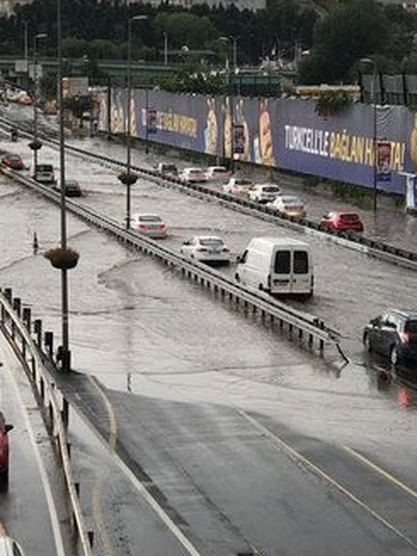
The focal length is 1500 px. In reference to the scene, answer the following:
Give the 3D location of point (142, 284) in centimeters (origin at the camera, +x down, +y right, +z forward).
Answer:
(25, -247, 5557)

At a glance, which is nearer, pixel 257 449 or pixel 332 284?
pixel 257 449

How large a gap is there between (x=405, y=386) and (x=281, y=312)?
30.5 feet

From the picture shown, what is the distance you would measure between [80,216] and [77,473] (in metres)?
51.7

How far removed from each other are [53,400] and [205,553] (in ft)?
29.6

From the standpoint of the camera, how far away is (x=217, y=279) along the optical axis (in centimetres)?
5335

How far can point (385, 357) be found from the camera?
131 ft

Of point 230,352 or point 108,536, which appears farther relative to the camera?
point 230,352

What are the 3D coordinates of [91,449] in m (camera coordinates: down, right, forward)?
(3.40, -2.32, 29.59)

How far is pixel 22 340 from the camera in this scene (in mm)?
40787

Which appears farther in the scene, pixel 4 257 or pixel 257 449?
pixel 4 257

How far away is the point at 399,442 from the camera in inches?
1194

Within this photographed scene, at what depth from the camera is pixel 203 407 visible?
112 ft

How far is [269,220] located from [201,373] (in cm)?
3912

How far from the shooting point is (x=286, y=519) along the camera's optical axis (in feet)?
80.0

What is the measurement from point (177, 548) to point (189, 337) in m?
21.5

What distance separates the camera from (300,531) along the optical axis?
23693 mm

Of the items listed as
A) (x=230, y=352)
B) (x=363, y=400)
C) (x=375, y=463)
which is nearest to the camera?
(x=375, y=463)

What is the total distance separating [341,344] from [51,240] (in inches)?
1197

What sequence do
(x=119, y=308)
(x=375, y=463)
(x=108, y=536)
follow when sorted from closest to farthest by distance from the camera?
1. (x=108, y=536)
2. (x=375, y=463)
3. (x=119, y=308)

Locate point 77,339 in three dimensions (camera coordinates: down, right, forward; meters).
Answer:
(1.79, -3.84, 43.77)

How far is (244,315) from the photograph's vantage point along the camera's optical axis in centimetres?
4836

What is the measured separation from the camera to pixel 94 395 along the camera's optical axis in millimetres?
35316
